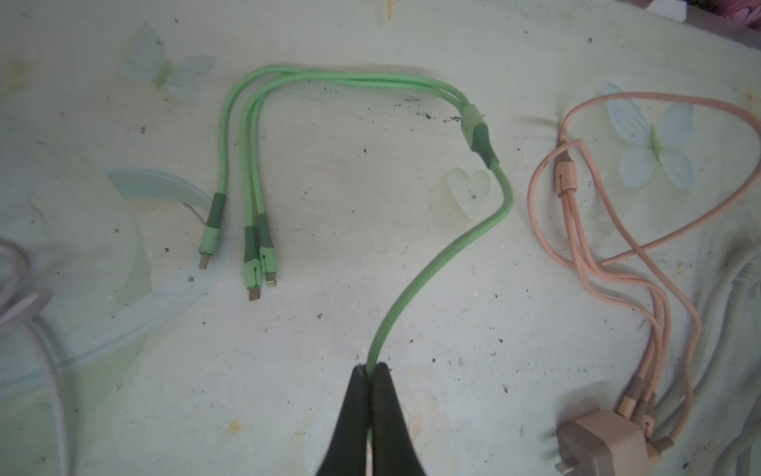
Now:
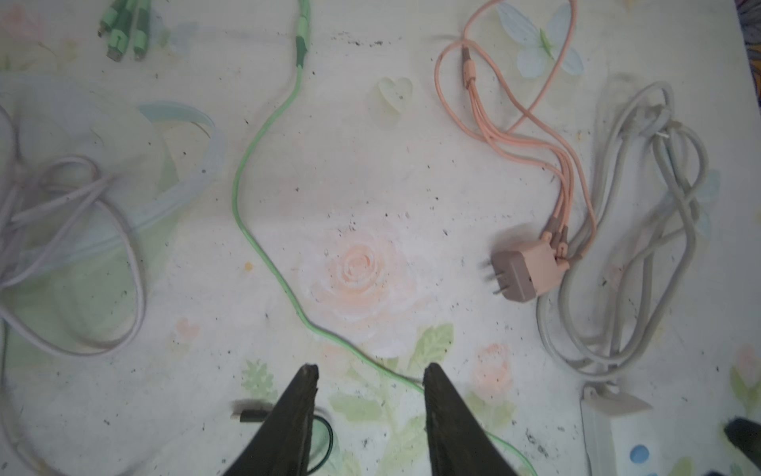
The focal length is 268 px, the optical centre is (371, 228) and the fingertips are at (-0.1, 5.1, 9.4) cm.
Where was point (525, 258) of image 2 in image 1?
[613, 456]
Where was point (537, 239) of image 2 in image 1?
[617, 409]
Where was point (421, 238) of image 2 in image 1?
[474, 395]
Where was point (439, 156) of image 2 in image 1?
[511, 282]
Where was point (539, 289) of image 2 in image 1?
out of view
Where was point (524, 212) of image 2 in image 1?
[604, 367]
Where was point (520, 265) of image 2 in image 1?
[605, 464]
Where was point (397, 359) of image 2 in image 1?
out of view
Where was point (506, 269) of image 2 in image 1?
[583, 461]
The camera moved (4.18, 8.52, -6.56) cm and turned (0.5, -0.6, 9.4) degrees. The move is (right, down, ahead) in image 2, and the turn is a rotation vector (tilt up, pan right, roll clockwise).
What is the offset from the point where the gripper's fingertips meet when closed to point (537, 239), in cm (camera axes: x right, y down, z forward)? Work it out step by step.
In image 1: (617, 409)
Lens distortion: small
Without the rotation = (617, 409) rotated by (-0.5, 0.6, -9.4) degrees = (651, 371)
Parallax in y = 371 − 239 = 132 px
Pixels from centre = 371 − 228 = 143 px
Depth = (focal length × move down − pixels from centre × move ahead) / parallax = (268 × 8.52 − 143 × (-6.56)) / 132 = (2283.36 − (-938.08)) / 132 = 3221.44 / 132 = 24.4 cm
Right of the camera = (x − centre x) × depth / focal length = (537 − 371) × 24.4 / 268 = 15.1 cm
Down from the camera = (y − centre y) × depth / focal length = (239 − 228) × 24.4 / 268 = 1.0 cm
From the fingertips = (right, down, depth) − fingertips = (15.1, 1.0, 24.4) − (-0.1, 5.1, 9.4) = (15.2, -4.1, 15.0) cm
Between the fingers? no
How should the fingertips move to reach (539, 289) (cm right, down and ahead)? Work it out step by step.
In image 1: out of view, so can't triangulate
Depth by eye ≈ 23.3 cm
Right of the camera ≈ 14.7 cm
Down from the camera ≈ 5.0 cm
From the fingertips = (right, down, depth) − fingertips = (14.7, 5.0, 23.3) − (-0.1, 5.1, 9.4) = (14.8, -0.1, 13.9) cm
Between the fingers? no
